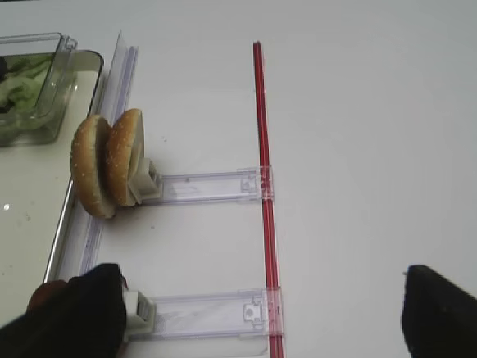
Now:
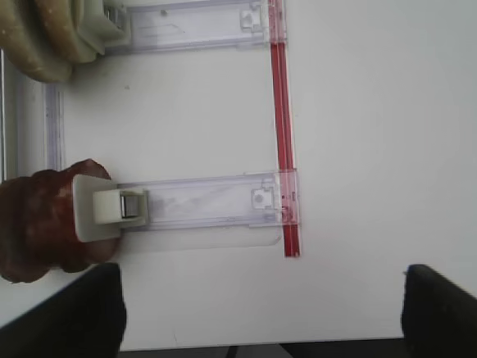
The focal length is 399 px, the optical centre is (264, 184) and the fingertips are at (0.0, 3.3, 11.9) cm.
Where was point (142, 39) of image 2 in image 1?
[169, 195]
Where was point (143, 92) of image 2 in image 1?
[164, 231]
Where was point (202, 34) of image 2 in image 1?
[213, 193]
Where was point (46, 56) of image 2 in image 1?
[103, 195]
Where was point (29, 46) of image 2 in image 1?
[97, 184]
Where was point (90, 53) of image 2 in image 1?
[132, 200]
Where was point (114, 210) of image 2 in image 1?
[132, 305]
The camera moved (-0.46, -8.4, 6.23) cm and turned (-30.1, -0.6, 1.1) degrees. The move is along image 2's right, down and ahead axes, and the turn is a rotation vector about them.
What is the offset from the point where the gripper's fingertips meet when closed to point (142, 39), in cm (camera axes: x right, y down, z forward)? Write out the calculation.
Match in image 1: (169, 195)
Lens distortion: small
Without the rotation = (169, 195) rotated by (30.1, 0.6, -1.1) degrees = (159, -30)
Parallax in y = -30 - 39 = -69 px
Pixels from centre = -30 - 184 = -214 px
Depth = (focal length × move down - pixels from centre × move ahead) / parallax = (399 × (-8.4) - (-214) × 6.23) / (-69) = (-3351.6 - (-1333.22)) / (-69) = -2018.38 / (-69) = 29.3 cm
Right of the camera ≈ -8.9 cm
Down from the camera ≈ -10.5 cm
Offset = (right, down, depth) - fingertips = (-8.9, -10.5, 29.3) - (0.0, 3.3, 11.9) = (-8.9, -13.8, 17.4) cm
Is that point where the fingertips would close? no
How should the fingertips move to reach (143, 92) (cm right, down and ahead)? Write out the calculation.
Match in image 1: (164, 231)
Lens distortion: small
Without the rotation = (164, 231) rotated by (30.1, 0.6, -1.1) degrees = (159, 14)
Parallax in y = 14 - 92 = -78 px
Pixels from centre = 14 - 184 = -170 px
Depth = (focal length × move down - pixels from centre × move ahead) / parallax = (399 × (-8.4) - (-170) × 6.23) / (-78) = (-3351.6 - (-1059.1)) / (-78) = -2292.5 / (-78) = 29.4 cm
Right of the camera = (x - centre x) × depth / focal length = (143 - 264) × 29.4 / 399 = -8.9 cm
Down from the camera = (y - centre y) × depth / focal length = (92 - 184) × 29.4 / 399 = -6.8 cm
Offset = (right, down, depth) - fingertips = (-8.9, -6.8, 29.4) - (0.0, 3.3, 11.9) = (-8.9, -10.1, 17.5) cm
Is that point where the fingertips would close? no
